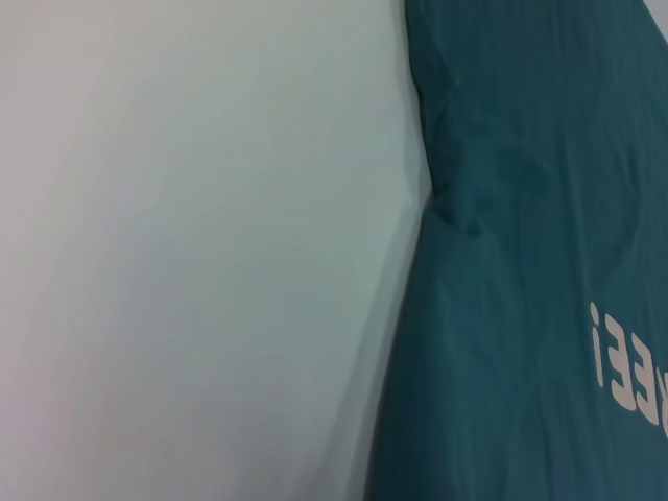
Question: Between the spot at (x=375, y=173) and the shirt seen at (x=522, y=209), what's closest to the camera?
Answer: The spot at (x=375, y=173)

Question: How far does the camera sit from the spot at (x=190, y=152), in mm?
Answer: 179 mm

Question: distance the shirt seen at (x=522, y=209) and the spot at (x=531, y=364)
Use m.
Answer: 0.082 m

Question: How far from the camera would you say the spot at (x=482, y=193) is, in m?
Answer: 0.294 m

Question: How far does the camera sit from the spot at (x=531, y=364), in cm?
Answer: 29.2 cm

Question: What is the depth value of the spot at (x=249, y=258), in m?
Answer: 0.186 m

